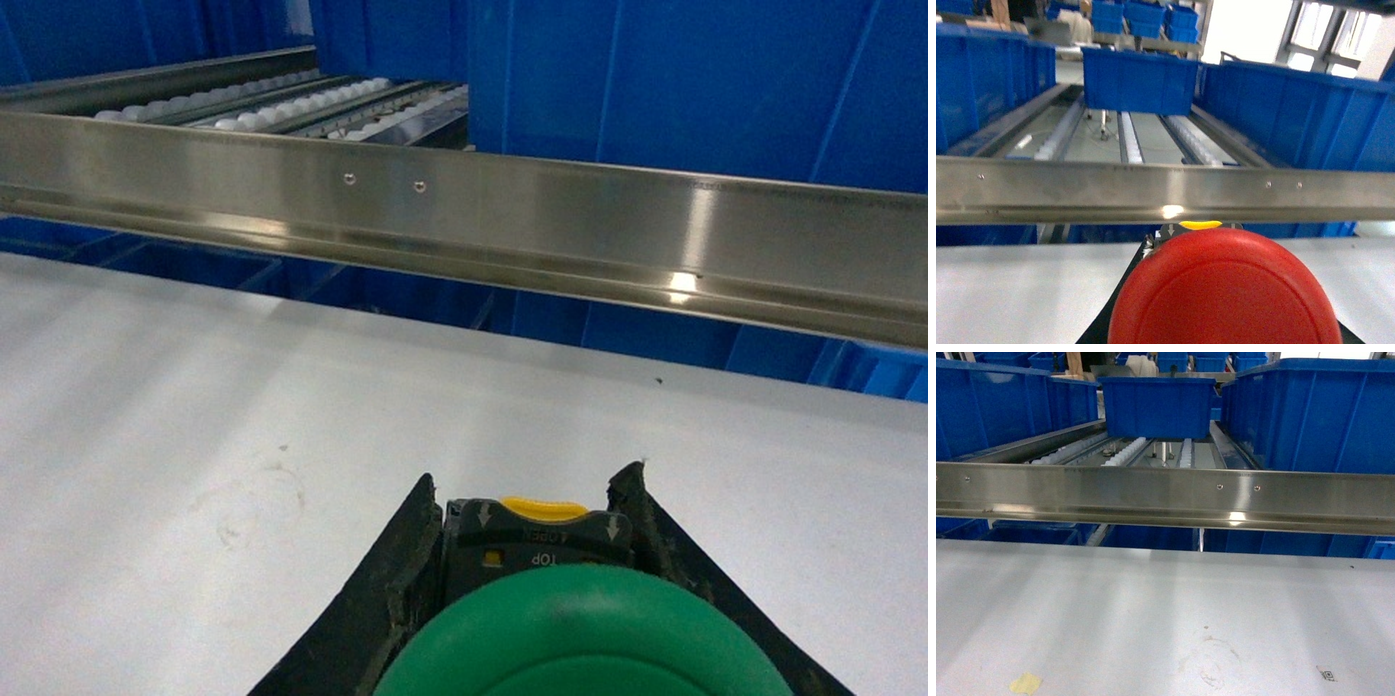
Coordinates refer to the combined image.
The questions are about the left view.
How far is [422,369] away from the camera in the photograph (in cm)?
49.3

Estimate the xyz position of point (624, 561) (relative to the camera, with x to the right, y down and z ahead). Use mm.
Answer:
(23, 30, 87)

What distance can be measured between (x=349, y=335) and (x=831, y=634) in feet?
1.352

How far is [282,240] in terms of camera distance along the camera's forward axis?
1.577 feet

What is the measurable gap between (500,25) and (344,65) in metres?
0.615

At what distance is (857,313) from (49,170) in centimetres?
65.8

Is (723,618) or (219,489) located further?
(219,489)

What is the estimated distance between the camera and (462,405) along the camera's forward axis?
461 millimetres

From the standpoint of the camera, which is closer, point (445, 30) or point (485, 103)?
point (485, 103)

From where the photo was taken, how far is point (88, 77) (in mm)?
688

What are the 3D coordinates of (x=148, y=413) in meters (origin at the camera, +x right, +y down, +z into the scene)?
(-0.258, 0.040, 0.466)

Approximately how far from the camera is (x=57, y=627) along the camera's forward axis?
1.100 feet

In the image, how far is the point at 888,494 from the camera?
393mm

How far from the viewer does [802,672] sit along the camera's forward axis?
6.1cm

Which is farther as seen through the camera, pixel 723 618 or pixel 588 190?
pixel 588 190

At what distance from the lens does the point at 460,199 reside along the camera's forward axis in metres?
0.410

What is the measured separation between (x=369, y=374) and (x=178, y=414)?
0.152 metres
